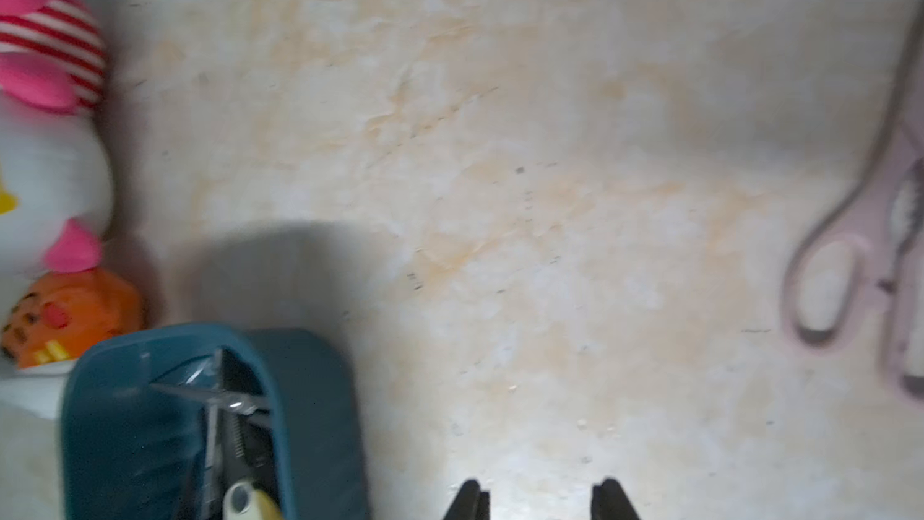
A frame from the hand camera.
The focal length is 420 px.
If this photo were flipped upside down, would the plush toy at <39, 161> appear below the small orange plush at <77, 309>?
Yes.
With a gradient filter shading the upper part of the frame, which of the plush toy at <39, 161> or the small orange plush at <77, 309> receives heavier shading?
The plush toy.
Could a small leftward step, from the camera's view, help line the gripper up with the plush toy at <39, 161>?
Yes.
